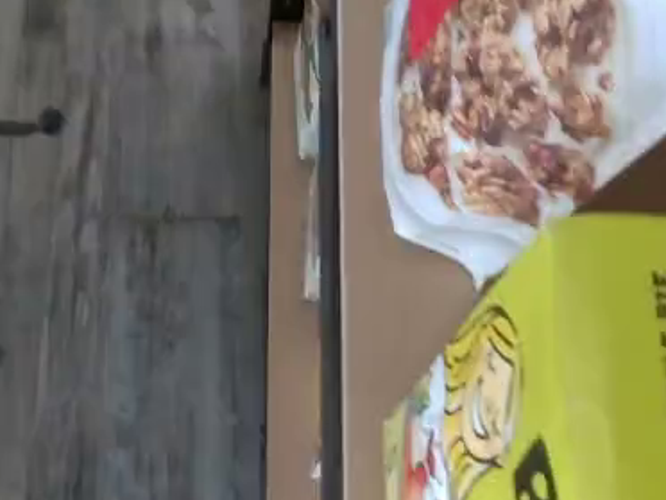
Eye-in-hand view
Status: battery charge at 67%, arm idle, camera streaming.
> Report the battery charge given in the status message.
The battery charge is 67%.
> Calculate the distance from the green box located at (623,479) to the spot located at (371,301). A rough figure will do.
18 cm.
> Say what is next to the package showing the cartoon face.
A white package with a picture of nuts on it is next to it.
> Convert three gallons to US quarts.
Three US gallons is 12 US quarts.
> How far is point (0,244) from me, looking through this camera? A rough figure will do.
113 cm.
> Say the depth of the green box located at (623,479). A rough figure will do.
18 cm.
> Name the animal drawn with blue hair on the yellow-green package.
It isn't an animal with blue hair; the drawing is a smiling cartoon person's face with yellow hair.
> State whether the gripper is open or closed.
I can't tell, because no gripper fingers can be clearly made out in the photo.
